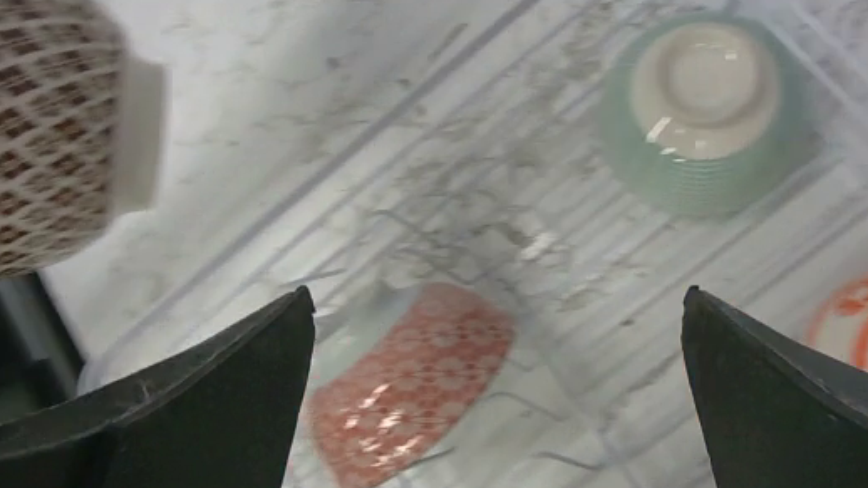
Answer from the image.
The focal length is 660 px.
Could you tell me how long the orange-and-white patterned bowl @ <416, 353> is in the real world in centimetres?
approximately 9.8 centimeters
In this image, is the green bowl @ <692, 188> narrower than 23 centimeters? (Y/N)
Y
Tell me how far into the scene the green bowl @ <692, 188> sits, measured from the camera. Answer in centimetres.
approximately 32.8 centimeters
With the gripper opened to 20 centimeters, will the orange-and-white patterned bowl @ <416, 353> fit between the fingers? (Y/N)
Y
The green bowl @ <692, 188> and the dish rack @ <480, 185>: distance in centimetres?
approximately 13.8 centimeters
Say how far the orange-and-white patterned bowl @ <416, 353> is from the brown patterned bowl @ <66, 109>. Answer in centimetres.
approximately 15.6 centimeters
